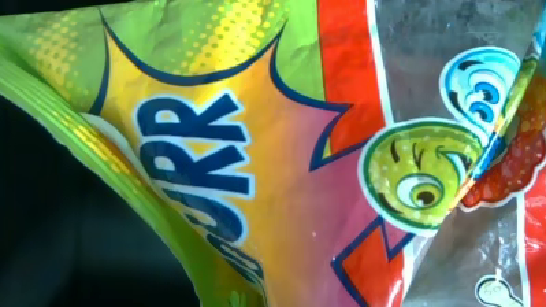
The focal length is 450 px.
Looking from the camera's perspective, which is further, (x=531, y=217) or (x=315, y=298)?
(x=531, y=217)

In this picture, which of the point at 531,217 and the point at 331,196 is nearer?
the point at 331,196

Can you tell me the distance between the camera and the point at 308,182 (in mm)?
79

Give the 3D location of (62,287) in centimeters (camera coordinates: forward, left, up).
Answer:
(21.9, 9.6, -6.1)

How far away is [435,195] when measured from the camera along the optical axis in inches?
3.08

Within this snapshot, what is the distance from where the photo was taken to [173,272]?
0.230m

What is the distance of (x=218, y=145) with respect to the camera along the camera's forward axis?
0.268 feet

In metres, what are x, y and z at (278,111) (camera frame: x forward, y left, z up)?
(0.082, -0.001, 0.008)

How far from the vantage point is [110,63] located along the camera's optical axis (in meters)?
0.085

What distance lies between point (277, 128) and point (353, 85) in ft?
0.055

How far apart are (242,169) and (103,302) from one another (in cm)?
17.9

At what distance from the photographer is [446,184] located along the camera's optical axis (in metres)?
0.078

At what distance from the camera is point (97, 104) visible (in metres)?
0.085

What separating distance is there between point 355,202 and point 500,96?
0.035m

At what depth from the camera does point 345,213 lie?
7.8 cm

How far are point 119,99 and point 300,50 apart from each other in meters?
0.034

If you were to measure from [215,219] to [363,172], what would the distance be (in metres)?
0.028

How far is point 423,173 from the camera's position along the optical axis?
79 millimetres

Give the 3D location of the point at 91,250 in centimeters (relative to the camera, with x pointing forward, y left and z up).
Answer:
(22.6, 8.6, -4.6)

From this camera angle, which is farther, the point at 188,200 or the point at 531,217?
the point at 531,217

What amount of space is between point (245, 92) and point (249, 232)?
0.082ft
